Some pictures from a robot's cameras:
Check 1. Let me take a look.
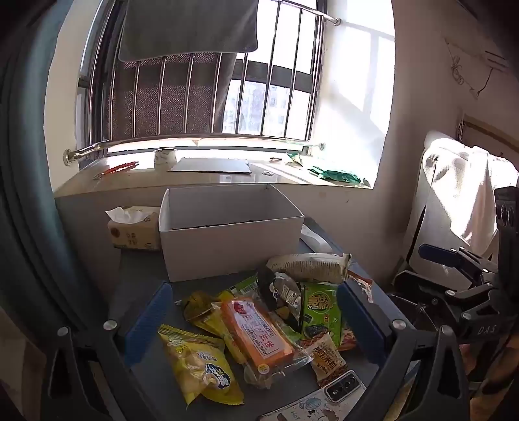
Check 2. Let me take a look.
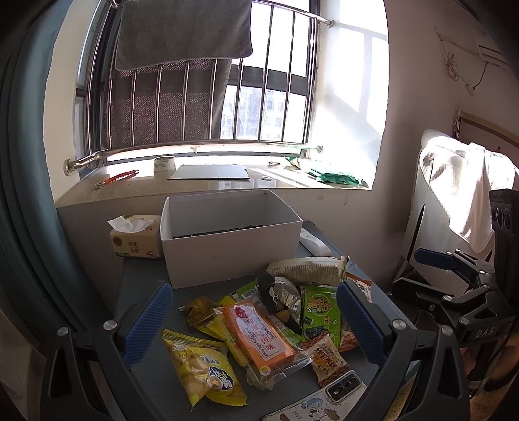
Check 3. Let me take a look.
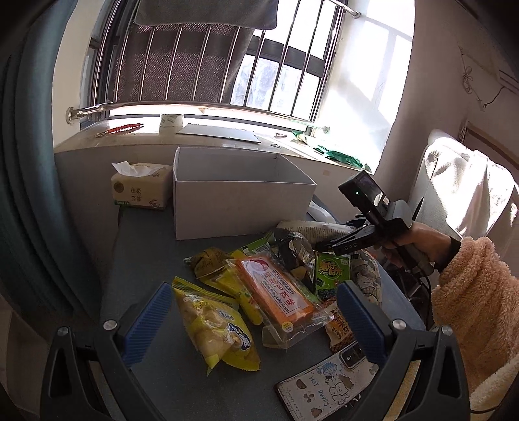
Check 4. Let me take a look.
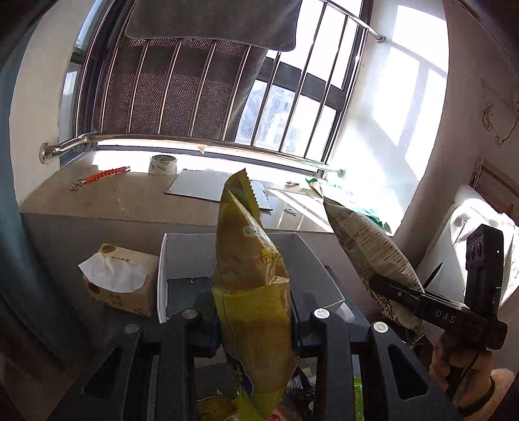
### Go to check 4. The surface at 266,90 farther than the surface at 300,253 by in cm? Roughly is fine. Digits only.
21

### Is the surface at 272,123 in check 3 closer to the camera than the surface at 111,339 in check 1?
no

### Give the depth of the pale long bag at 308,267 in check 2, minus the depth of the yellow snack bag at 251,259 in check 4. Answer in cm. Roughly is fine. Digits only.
27

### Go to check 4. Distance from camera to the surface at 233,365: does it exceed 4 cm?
yes

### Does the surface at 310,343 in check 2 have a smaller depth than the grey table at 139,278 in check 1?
yes

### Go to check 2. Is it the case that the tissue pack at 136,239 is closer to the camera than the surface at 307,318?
no

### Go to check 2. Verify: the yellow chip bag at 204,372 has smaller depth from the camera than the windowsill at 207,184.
yes

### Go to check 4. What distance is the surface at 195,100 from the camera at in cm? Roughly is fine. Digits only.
61

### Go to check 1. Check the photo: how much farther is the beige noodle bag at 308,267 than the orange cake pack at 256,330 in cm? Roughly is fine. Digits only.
10

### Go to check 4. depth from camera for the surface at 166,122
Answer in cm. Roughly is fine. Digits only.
63

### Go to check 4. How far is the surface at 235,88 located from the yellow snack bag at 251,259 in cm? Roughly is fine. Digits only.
76

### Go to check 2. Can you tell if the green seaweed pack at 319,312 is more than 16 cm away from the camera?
yes

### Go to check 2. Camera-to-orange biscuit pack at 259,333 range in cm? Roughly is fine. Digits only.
25

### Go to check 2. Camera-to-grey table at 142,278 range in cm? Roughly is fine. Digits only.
38

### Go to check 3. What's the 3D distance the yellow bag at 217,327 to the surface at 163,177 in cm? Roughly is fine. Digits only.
33

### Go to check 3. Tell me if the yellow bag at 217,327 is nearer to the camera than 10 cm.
no

